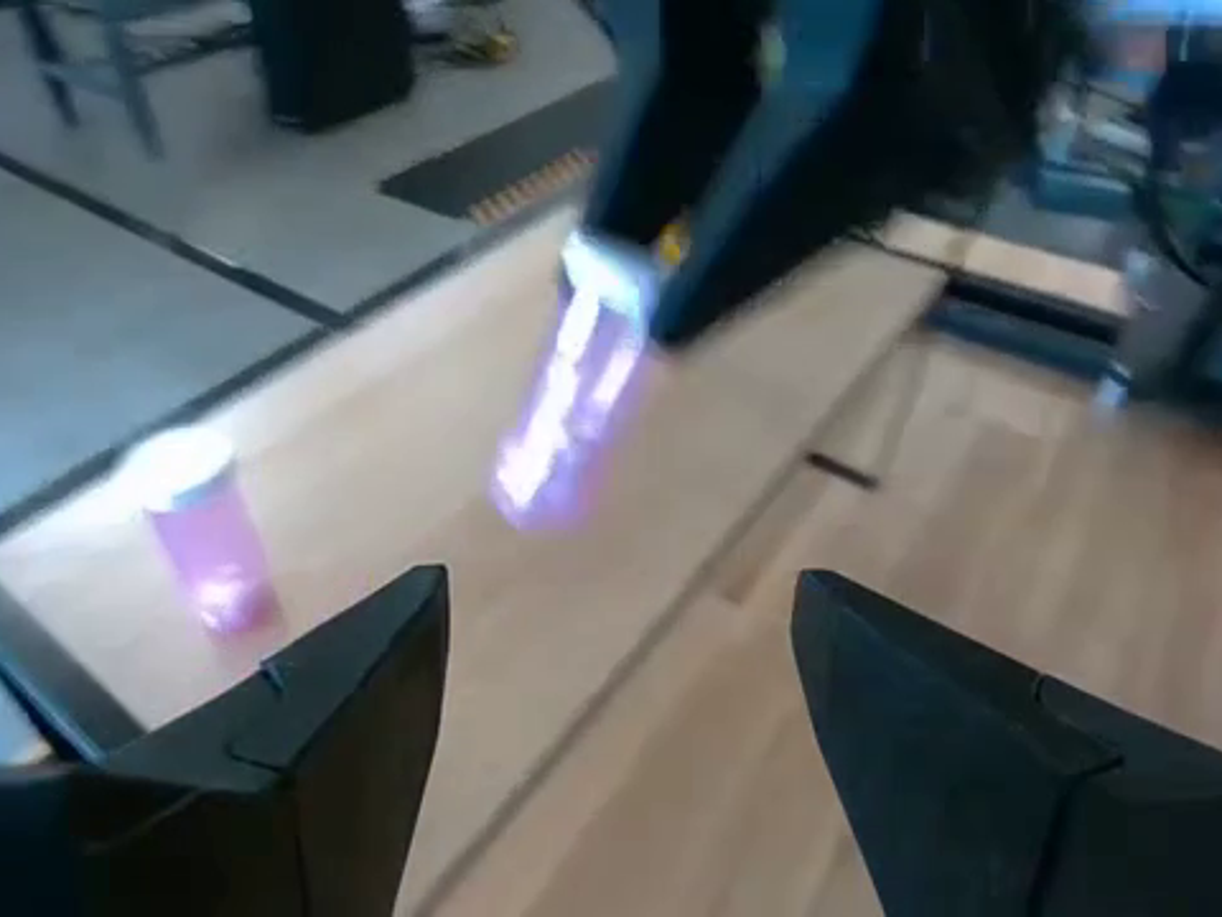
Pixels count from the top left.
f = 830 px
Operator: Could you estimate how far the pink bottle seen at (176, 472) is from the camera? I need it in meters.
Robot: roughly 0.214 meters
